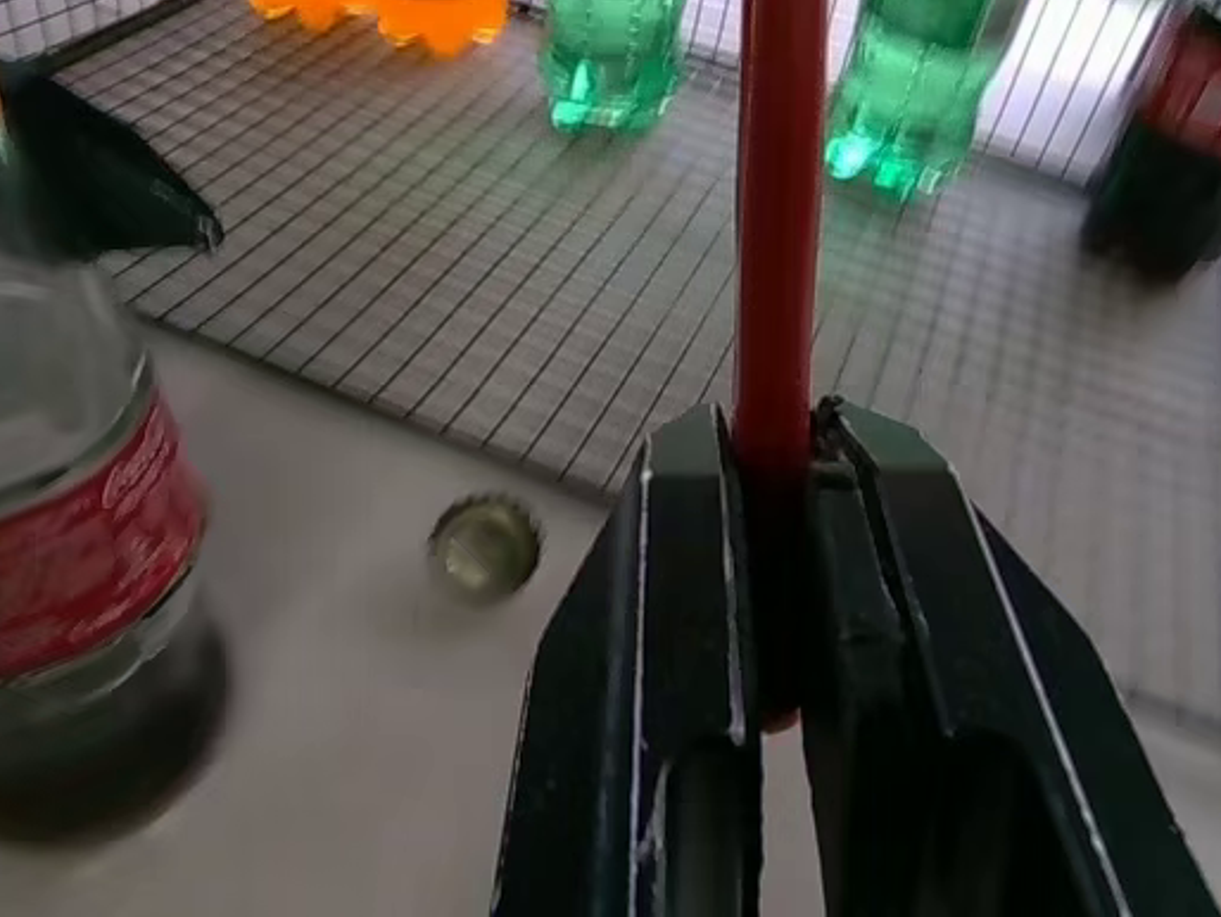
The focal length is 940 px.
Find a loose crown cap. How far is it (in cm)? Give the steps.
Location: (483, 542)
Edges: (428, 549), (540, 549)
Size in pixels = 540 - 428 = 112 px
True size ≈ 2.9 cm
Distance = focal length · true size / size in pixels = 940 · 2.9 / 112 = 24.3 cm
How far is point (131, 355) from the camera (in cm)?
15.5
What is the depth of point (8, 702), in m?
0.181
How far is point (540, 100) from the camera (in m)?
0.399
